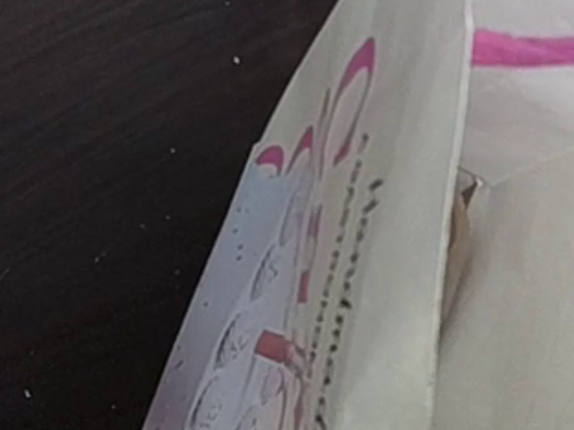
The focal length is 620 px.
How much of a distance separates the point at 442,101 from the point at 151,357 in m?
0.292

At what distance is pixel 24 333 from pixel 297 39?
0.859 ft

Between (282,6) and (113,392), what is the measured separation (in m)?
0.285

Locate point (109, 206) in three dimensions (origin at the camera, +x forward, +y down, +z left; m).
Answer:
(0.367, -0.004, 0.108)

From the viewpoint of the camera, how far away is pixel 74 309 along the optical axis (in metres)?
0.341

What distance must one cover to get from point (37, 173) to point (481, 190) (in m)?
0.269

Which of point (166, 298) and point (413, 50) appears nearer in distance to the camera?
point (413, 50)

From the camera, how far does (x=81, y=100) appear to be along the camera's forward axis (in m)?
0.398

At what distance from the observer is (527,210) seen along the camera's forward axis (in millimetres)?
262

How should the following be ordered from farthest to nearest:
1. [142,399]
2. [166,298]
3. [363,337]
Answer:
[166,298], [142,399], [363,337]

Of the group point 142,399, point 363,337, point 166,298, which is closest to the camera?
point 363,337

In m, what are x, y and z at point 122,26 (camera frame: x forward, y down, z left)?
(0.423, -0.135, 0.120)

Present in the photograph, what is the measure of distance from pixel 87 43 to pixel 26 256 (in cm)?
16.2

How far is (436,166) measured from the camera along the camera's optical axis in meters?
0.069

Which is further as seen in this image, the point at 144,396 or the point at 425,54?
the point at 144,396

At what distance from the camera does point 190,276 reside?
34.9cm

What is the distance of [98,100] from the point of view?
0.398 m

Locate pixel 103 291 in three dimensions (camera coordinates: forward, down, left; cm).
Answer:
(34.6, 4.5, 10.5)

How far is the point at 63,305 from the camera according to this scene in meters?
0.342

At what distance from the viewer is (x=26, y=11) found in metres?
0.433

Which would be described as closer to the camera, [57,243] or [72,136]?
[57,243]

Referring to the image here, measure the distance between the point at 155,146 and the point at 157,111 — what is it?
0.086 feet

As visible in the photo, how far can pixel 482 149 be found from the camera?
0.262 meters
